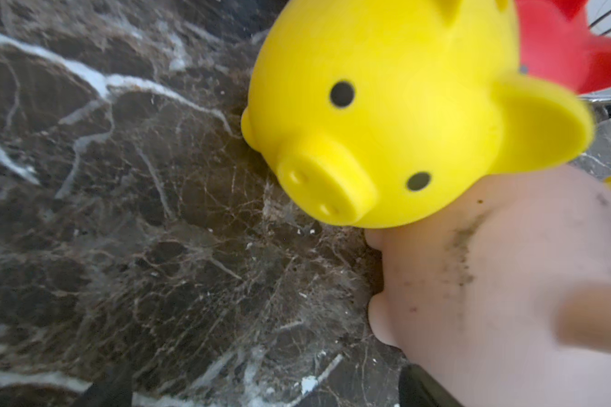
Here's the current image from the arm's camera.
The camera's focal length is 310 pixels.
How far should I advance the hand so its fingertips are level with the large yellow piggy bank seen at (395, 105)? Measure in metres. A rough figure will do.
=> 0.03
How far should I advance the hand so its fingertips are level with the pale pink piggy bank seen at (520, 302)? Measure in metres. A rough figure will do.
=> 0.02
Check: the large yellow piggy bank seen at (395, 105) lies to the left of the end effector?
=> no
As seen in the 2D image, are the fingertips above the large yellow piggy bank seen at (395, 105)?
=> no
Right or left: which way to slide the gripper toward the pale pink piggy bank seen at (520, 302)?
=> right
